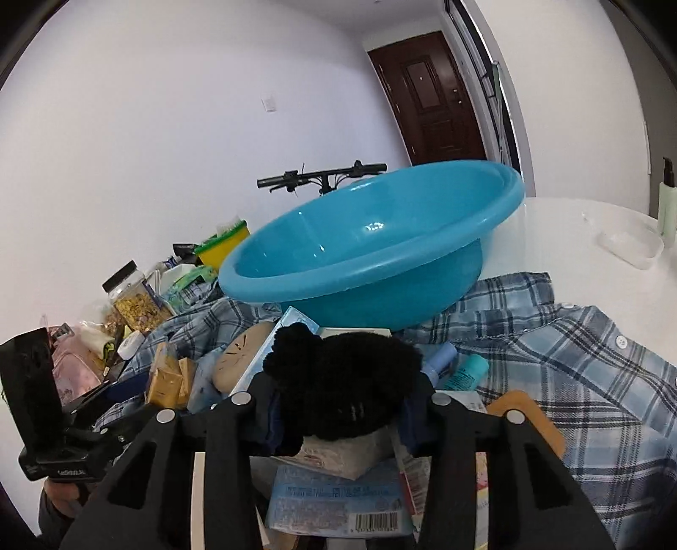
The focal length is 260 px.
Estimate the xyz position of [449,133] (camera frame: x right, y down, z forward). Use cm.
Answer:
(164.9, -221.9, 312.1)

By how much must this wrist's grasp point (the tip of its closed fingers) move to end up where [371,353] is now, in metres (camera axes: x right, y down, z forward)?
(0.011, -0.010, -0.035)

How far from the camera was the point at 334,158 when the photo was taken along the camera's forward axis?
173.4 centimetres

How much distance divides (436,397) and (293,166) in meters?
1.477

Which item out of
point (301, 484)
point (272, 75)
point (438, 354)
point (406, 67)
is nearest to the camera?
point (301, 484)

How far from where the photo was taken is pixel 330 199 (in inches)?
16.58

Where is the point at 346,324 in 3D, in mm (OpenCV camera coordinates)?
(6, 32, 199)

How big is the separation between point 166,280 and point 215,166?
2.165ft

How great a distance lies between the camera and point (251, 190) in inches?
42.74

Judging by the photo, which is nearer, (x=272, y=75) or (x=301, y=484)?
(x=301, y=484)

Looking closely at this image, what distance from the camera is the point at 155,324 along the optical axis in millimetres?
436

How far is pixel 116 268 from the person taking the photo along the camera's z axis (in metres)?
0.578

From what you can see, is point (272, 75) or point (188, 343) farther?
point (272, 75)

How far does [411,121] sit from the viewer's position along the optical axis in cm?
324.9

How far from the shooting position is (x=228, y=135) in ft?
3.133

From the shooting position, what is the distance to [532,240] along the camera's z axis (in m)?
0.261

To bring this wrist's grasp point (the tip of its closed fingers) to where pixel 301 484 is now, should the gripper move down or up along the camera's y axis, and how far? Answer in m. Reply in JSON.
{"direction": "down", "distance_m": 0.067}

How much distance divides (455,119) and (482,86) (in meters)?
1.146

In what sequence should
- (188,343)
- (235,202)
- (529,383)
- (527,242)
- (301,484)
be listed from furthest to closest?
(235,202)
(188,343)
(527,242)
(529,383)
(301,484)

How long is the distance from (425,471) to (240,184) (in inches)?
46.29

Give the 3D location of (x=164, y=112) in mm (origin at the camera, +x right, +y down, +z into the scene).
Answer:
(-668, -658, 672)

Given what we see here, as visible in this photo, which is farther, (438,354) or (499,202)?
(438,354)

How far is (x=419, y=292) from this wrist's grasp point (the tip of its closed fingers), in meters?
0.086

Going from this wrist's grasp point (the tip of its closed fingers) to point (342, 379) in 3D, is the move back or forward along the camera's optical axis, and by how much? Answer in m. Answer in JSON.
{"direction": "back", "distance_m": 0.041}

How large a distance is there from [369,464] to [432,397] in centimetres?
5.0

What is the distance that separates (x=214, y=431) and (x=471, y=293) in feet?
0.797

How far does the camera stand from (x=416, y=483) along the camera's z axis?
0.274ft
